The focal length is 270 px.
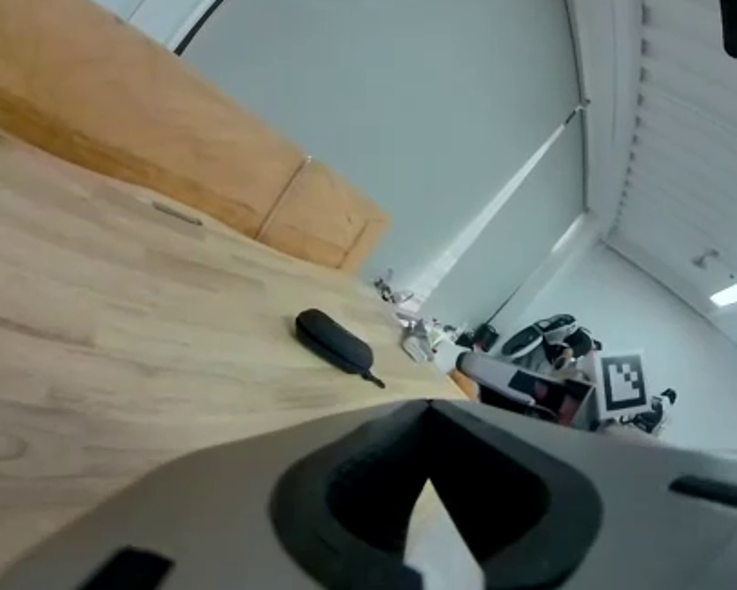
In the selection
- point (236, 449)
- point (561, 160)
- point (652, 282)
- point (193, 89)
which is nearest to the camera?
point (236, 449)

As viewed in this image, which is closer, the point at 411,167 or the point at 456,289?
the point at 411,167

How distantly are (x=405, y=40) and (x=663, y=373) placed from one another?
4078mm

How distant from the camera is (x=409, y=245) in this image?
148.6cm

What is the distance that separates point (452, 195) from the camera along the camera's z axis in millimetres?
1379

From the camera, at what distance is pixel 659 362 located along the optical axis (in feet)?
7.065

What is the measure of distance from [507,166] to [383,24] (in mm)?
1167

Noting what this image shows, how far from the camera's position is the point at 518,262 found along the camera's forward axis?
2.459 meters

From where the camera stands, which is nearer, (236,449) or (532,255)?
(236,449)

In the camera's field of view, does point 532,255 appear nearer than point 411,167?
No

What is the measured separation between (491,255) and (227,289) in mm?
2038

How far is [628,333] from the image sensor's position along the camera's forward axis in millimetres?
2454

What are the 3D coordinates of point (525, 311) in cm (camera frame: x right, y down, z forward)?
(194.2, 24.0, 307.5)

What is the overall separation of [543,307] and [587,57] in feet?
9.386

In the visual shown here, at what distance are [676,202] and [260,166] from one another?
10.648 ft

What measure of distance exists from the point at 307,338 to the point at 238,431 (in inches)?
8.61

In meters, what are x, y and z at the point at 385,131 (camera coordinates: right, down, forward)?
(0.048, -0.617, 0.936)

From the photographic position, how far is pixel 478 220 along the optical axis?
1.665 meters

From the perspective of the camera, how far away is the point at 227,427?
28.5 cm

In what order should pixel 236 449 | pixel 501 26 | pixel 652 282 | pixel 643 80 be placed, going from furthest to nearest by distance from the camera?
1. pixel 652 282
2. pixel 643 80
3. pixel 501 26
4. pixel 236 449

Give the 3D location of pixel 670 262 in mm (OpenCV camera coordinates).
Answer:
(3633, -305, 2107)

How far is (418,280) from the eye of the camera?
1743 mm

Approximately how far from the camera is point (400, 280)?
164.8 centimetres
